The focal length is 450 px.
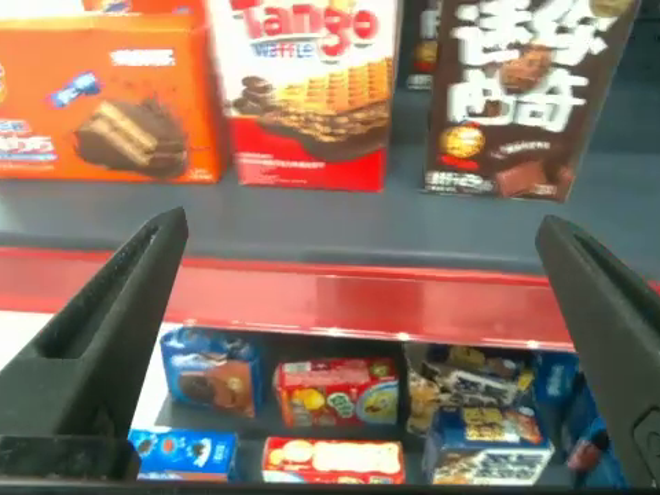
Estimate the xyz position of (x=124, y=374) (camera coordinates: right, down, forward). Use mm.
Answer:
(-41, 25, 90)

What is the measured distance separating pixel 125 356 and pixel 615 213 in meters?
0.297

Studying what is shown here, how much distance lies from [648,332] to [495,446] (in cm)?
40.1

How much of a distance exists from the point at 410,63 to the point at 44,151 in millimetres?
309

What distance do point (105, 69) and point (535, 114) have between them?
0.250 meters

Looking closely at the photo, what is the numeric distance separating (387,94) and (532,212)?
0.384ft

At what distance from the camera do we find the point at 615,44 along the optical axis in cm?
23.7

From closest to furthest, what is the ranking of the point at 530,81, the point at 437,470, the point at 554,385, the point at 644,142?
the point at 530,81, the point at 644,142, the point at 437,470, the point at 554,385

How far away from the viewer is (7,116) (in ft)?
0.956

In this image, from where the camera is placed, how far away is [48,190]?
31.0 cm

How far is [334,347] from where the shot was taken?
594 millimetres

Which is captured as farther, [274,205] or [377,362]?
[377,362]

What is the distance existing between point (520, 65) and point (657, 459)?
217 mm

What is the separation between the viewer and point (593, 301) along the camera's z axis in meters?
0.102

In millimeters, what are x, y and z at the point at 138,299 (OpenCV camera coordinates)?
(-41, 11, 96)

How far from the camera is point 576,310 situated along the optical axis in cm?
10.9

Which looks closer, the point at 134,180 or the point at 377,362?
the point at 134,180

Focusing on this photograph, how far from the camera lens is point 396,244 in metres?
0.261

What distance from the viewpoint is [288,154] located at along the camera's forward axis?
0.289 m

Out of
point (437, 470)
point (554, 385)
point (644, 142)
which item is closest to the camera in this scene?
point (644, 142)

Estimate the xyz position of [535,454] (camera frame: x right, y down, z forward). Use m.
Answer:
(0.196, 0.198, 0.438)

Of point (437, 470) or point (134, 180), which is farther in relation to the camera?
point (437, 470)

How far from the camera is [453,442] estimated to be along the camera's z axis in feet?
1.435
